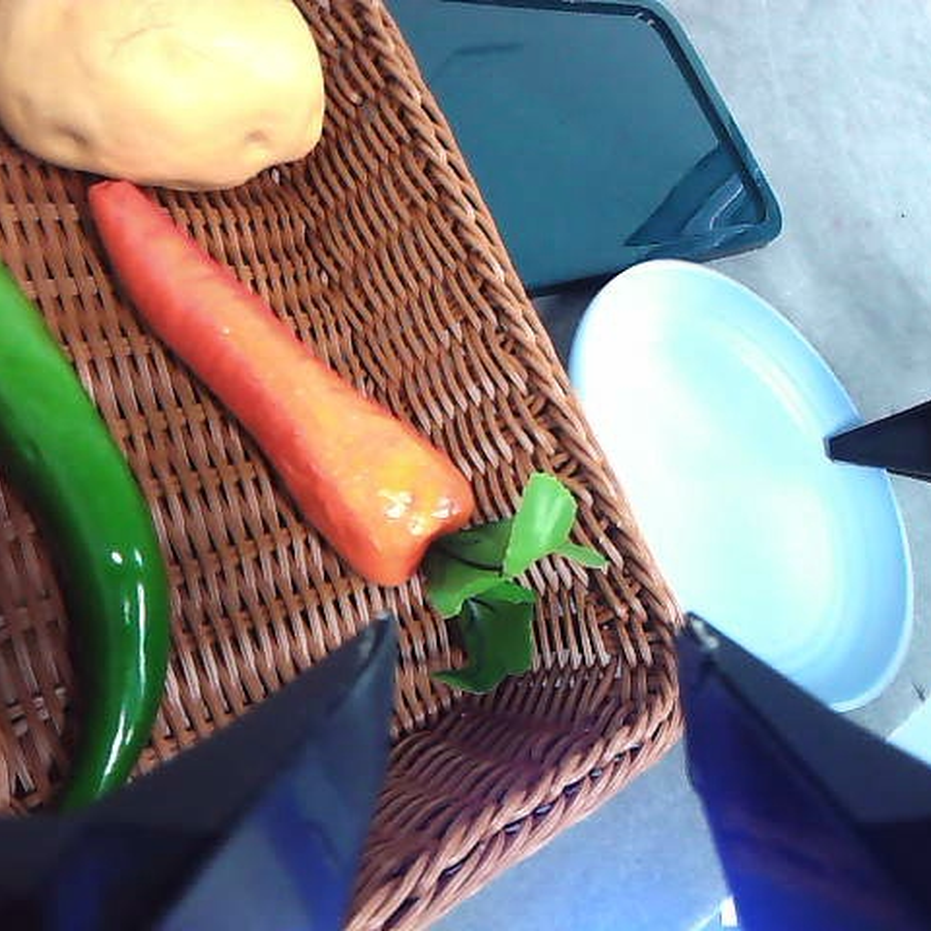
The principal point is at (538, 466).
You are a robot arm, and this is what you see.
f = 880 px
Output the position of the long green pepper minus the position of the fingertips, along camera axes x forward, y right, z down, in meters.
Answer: (0.084, -0.118, -0.029)
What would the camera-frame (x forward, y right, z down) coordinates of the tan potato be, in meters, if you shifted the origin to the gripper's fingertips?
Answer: (0.114, -0.103, -0.131)
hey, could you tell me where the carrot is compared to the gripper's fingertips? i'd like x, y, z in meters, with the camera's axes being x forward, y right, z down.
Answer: (0.123, -0.075, -0.049)
